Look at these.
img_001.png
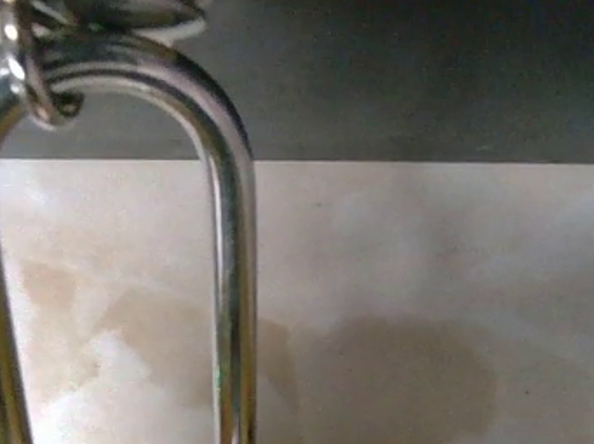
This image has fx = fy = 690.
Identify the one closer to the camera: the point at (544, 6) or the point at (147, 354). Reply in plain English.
Of the point at (544, 6) and the point at (147, 354), the shallower in depth is the point at (544, 6).

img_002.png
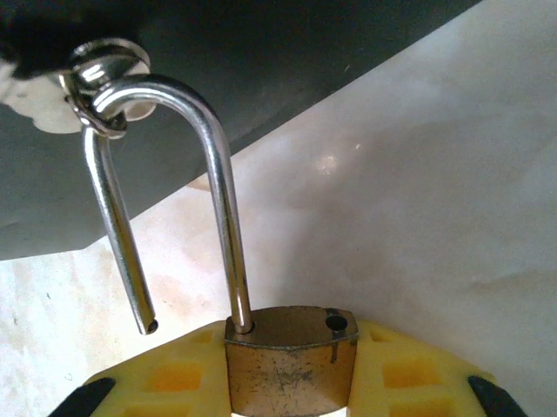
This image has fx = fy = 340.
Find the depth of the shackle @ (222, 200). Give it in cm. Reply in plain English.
From the lens, the shackle @ (222, 200) is about 6.9 centimetres away.

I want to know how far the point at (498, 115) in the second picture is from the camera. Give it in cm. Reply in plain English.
The distance between the lens and the point at (498, 115) in the second picture is 7.5 centimetres.

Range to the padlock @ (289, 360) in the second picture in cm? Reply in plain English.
The picture puts the padlock @ (289, 360) in the second picture at a depth of 7.4 centimetres.

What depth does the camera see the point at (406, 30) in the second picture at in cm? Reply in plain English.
The distance from the camera to the point at (406, 30) in the second picture is 7.8 centimetres.

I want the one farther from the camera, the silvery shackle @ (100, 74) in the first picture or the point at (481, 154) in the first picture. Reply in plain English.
Depth comparison of the silvery shackle @ (100, 74) in the first picture and the point at (481, 154) in the first picture: the farther is the point at (481, 154) in the first picture.

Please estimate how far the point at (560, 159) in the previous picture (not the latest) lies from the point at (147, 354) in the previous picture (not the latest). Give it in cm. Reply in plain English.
Between the point at (560, 159) in the previous picture (not the latest) and the point at (147, 354) in the previous picture (not the latest), the distance is 6.7 centimetres.

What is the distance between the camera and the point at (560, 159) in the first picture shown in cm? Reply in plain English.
As far as I can tell, the point at (560, 159) in the first picture shown is 9.2 centimetres from the camera.

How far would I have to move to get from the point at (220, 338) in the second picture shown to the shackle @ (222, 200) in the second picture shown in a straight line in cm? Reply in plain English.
The distance of the point at (220, 338) in the second picture shown from the shackle @ (222, 200) in the second picture shown is about 3.4 centimetres.

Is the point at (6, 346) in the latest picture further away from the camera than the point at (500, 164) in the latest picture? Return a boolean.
True

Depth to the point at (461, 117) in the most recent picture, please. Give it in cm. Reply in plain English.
Seen from the camera, the point at (461, 117) in the most recent picture lies at a depth of 7.9 centimetres.

